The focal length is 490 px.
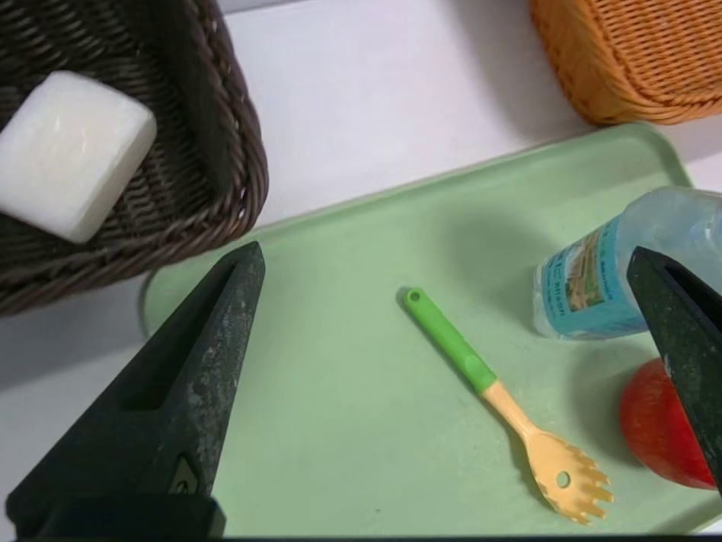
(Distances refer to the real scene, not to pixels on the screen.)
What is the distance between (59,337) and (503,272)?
0.273 metres

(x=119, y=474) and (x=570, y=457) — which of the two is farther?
(x=570, y=457)

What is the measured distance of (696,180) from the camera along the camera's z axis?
357 mm

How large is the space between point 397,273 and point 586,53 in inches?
7.06

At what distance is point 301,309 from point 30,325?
154 mm

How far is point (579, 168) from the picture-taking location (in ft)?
1.145

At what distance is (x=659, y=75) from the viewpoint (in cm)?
36.6

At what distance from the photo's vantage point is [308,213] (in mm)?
318

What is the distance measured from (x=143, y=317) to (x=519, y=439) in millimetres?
240

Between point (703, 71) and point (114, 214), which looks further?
point (703, 71)

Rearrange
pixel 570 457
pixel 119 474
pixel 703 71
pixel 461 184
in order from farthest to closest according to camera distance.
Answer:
pixel 703 71, pixel 461 184, pixel 570 457, pixel 119 474

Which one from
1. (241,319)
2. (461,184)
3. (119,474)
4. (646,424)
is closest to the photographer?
(119,474)

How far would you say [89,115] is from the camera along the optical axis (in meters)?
0.284

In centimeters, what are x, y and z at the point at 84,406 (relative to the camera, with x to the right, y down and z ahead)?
(-15.4, 7.6, 28.9)

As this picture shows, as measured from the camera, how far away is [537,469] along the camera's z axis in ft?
0.921

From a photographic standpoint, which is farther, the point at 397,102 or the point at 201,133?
the point at 397,102

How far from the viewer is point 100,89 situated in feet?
0.951

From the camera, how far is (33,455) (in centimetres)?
28.2

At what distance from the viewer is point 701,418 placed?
3.42 inches

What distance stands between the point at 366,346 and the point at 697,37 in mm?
370

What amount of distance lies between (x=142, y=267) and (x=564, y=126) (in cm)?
30.5

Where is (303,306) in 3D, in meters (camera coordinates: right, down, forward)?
(-0.035, 0.022, 0.310)

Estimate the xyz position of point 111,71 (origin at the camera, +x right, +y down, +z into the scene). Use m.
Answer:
(-0.158, -0.127, 0.328)
